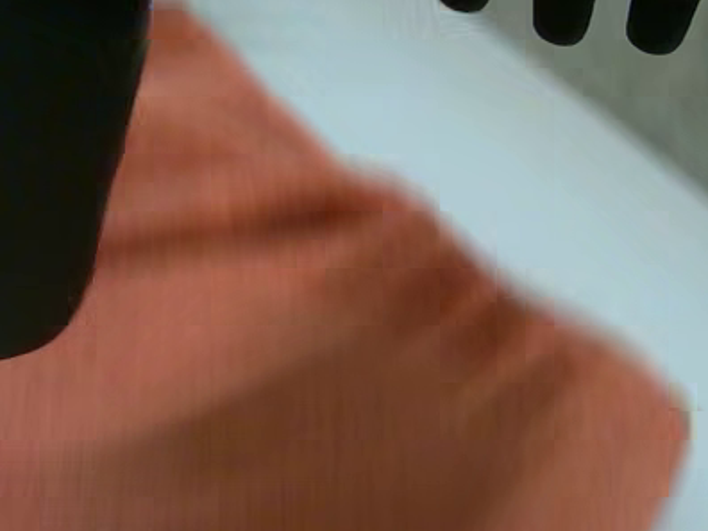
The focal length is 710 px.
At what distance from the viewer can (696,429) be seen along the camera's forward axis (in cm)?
35.7

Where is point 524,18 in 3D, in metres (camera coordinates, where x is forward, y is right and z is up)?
(0.650, 0.159, 0.230)

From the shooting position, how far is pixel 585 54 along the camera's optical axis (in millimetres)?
617

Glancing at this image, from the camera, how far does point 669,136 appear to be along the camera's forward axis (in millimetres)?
583

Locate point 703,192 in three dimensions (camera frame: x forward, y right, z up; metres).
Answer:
(0.565, 0.293, 0.062)

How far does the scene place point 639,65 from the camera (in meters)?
0.59

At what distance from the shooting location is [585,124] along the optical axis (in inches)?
22.66

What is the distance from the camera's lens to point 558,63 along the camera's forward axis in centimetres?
63.6

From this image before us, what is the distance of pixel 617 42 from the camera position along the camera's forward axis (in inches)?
23.40

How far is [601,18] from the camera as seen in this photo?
0.60 m

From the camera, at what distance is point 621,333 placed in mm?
387
